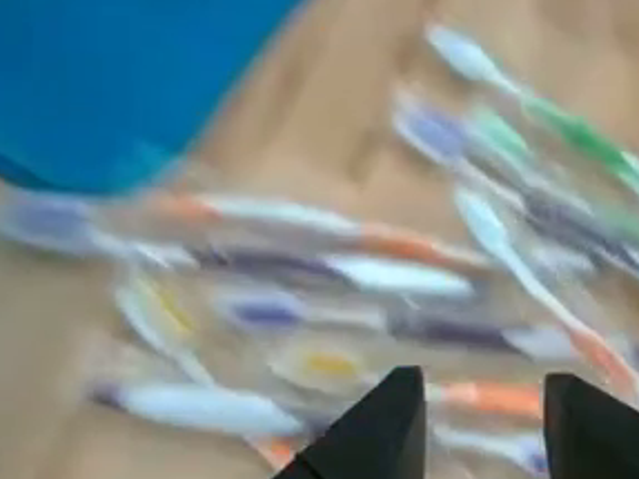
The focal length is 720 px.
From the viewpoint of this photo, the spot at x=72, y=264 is 273 mm away.
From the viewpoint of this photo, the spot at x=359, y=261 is 287 mm away.
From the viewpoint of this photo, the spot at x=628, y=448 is 74 mm away.
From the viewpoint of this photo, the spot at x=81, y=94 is 298 mm away.
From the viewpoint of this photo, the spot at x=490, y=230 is 303 mm away.
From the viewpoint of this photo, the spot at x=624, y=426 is 80 mm away.
